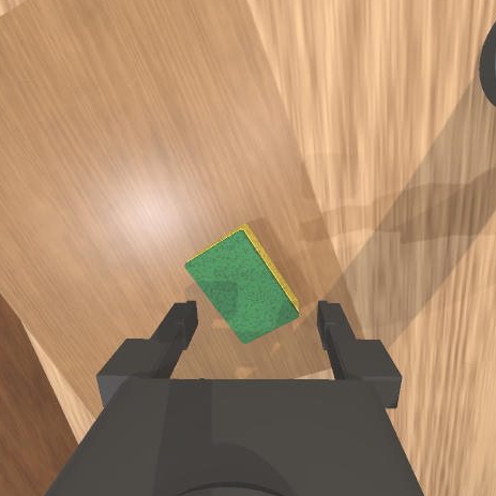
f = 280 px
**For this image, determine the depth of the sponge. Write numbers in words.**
twenty-seven centimetres

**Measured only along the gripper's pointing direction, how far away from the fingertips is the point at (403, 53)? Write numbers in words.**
eleven centimetres

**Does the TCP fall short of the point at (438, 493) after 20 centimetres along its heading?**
no

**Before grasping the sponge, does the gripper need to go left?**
yes

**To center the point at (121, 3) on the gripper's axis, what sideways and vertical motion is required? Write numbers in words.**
left eleven centimetres; up twenty-one centimetres

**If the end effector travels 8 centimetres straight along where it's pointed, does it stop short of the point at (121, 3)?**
yes

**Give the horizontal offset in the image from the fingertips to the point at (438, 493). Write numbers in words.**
right twenty-four centimetres

